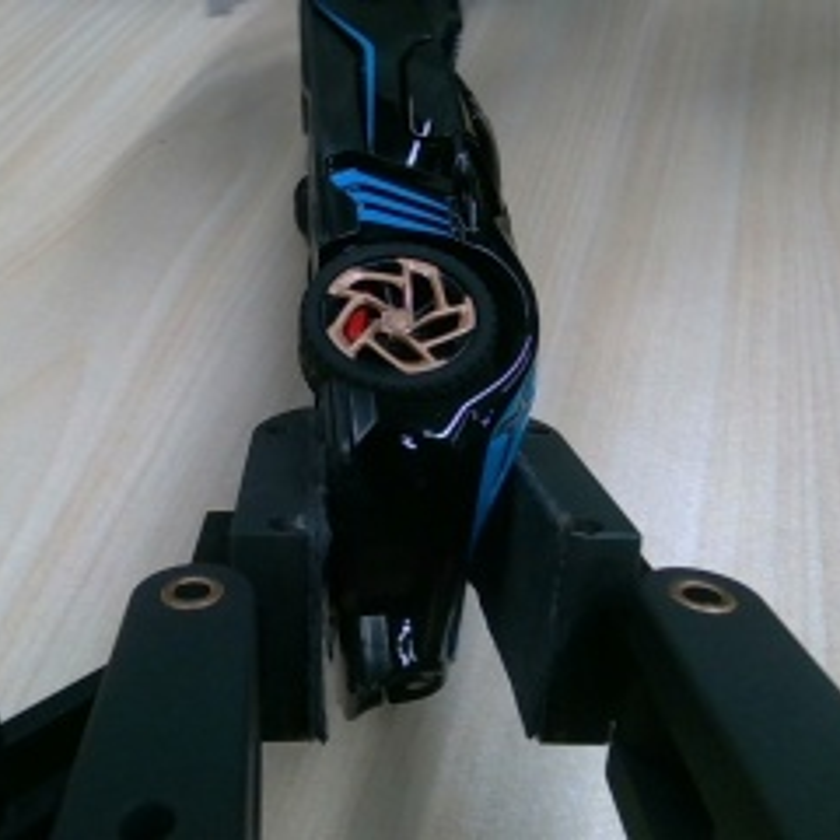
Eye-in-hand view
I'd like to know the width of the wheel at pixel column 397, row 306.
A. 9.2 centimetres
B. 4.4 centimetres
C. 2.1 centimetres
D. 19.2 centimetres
C.
